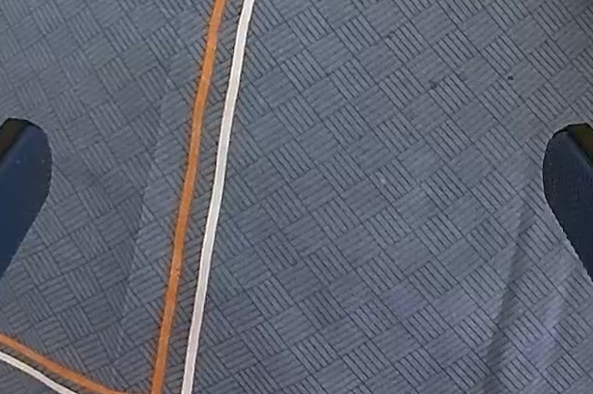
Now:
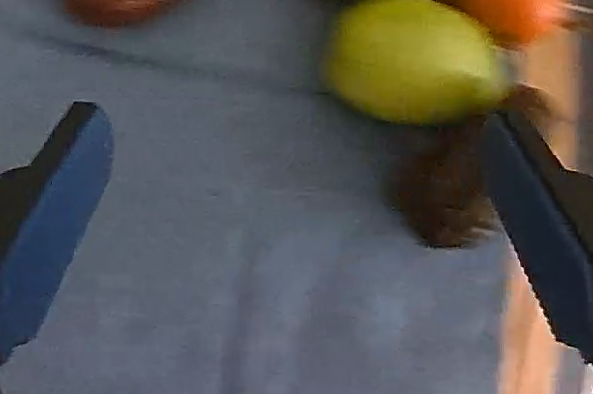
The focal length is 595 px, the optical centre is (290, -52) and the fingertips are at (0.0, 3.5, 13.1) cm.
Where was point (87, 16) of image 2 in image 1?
out of view
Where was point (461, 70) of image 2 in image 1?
out of view
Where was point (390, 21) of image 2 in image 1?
out of view
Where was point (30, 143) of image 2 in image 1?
[341, 44]
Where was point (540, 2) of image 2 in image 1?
out of view
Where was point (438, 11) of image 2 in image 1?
out of view
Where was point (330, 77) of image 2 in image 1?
out of view
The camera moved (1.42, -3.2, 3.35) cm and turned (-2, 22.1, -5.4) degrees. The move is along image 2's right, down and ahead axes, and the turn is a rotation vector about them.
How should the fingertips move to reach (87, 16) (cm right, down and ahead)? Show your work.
In image 1: out of view, so can't triangulate
Estimated depth ≈ 15.1 cm
Right of the camera ≈ -5.4 cm
Down from the camera ≈ 1.8 cm
Offset = (right, down, depth) − fingertips = (-5.4, 1.8, 15.1) − (0.0, 3.5, 13.1) = (-5.4, -1.7, 2.0) cm
Is that point where the fingertips would close? no
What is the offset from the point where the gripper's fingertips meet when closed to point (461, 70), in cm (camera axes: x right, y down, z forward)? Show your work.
In image 1: out of view, so can't triangulate
Estimated depth ≈ 16.0 cm
Right of the camera ≈ 4.8 cm
Down from the camera ≈ 3.4 cm
Offset = (right, down, depth) − fingertips = (4.8, 3.4, 16.0) − (0.0, 3.5, 13.1) = (4.8, -0.1, 2.9) cm
Is that point where the fingertips would close? no
